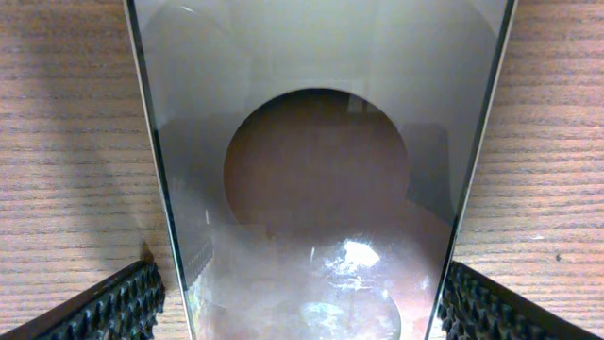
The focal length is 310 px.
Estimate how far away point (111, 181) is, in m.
0.083
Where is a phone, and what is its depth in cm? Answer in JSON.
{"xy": [317, 98], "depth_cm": 7.3}
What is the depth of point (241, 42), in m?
0.068
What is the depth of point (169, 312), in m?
0.103
